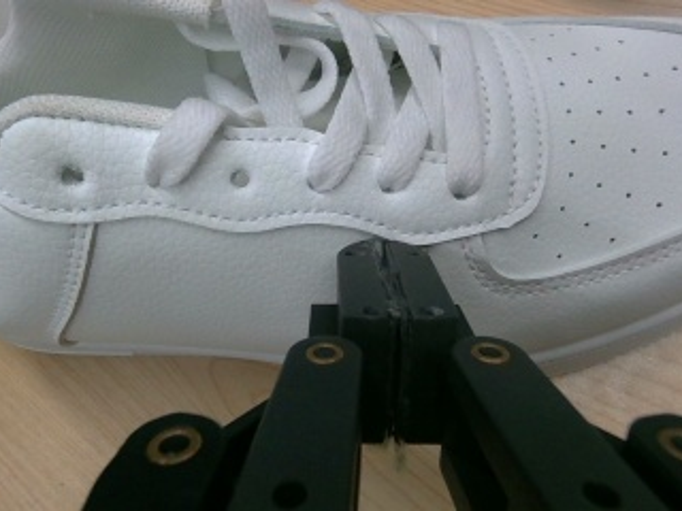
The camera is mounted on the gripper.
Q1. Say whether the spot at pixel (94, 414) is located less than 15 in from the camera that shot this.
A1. Yes.

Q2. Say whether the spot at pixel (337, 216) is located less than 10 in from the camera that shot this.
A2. Yes.

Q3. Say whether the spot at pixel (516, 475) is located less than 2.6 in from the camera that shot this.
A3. Yes.

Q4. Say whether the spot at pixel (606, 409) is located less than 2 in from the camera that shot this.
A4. No.

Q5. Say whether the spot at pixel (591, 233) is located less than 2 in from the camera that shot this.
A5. No.

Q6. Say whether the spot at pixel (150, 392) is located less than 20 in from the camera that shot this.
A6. Yes.

